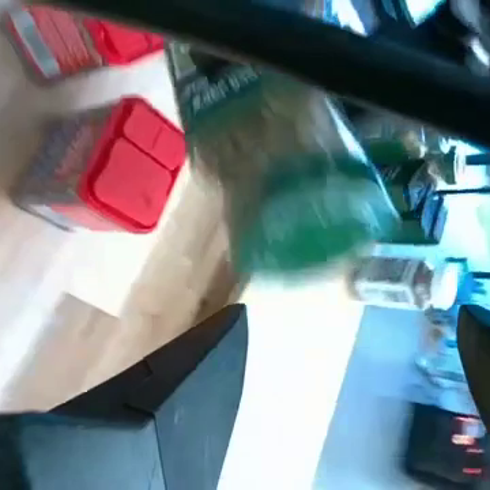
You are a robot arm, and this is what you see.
### Say the move that gets the fingers lined up with the lid seen at (124,42). Use centimetres. No need to be exact.
left: 11, up: 7

### How far to go forward till I'm level with the lid seen at (124,42)? Use centimetres. No need to be exact. Digits only.
15

